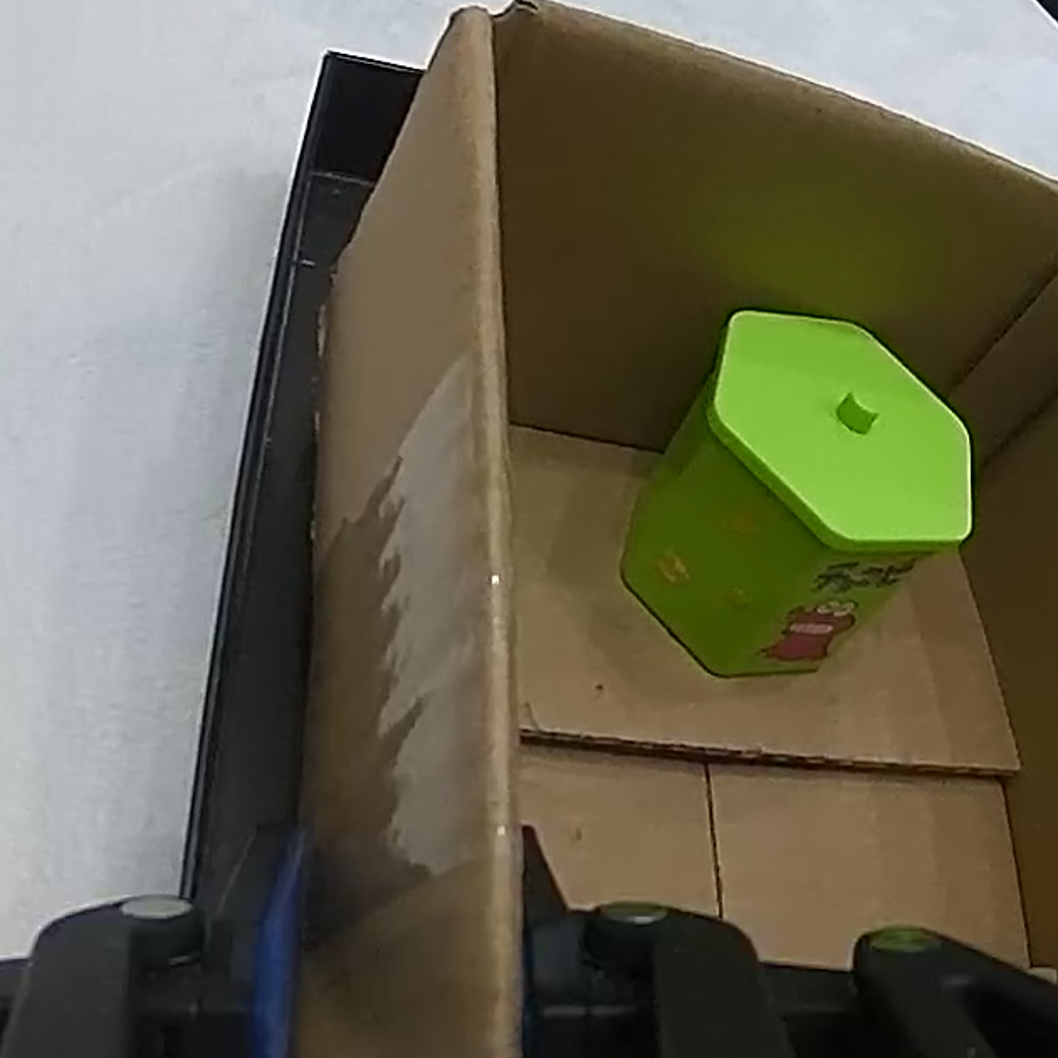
Q1. Wider than 3 cm? I mean the green hexagonal container at pixel (820, 472).
A1. yes

Q2. Depth estimate for the green hexagonal container at pixel (820, 472), please. (in centimeters) Reply in plain English.
A2. Estimated at 19.9 cm.

